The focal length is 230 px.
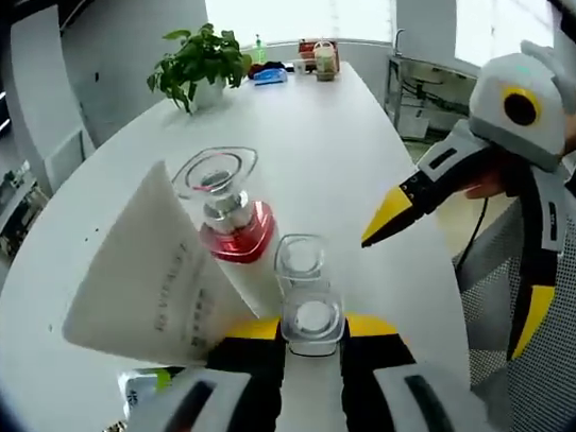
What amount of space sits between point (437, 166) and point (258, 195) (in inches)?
10.04

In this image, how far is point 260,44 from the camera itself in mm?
1172

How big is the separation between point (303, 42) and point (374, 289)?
4.226ft

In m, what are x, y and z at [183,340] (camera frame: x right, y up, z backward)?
(-0.036, -0.042, -0.062)

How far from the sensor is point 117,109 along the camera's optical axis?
208.8 centimetres

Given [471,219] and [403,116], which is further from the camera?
[403,116]

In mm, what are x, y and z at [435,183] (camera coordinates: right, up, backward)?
(102, 23, -130)

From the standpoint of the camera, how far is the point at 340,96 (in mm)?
664

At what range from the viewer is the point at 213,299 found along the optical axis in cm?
8.6

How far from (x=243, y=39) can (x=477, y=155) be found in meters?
2.369

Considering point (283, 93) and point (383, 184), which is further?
point (283, 93)

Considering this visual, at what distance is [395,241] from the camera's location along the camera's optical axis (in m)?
0.252

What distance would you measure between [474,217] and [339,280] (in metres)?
1.580

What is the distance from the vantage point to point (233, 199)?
0.106 meters

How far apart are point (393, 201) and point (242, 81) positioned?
1.187 meters

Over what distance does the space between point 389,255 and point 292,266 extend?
17.3cm

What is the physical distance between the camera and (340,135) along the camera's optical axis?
45.2cm

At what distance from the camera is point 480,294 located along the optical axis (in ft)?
0.587

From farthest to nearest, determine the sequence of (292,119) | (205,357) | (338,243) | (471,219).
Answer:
(471,219) → (292,119) → (338,243) → (205,357)

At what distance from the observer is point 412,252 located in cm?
23.7

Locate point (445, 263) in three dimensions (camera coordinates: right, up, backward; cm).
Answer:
(18.9, -5.8, -21.6)

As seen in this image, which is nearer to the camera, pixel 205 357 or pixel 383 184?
pixel 205 357

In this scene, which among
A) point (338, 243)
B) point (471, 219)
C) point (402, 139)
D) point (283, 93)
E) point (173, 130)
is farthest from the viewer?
point (402, 139)
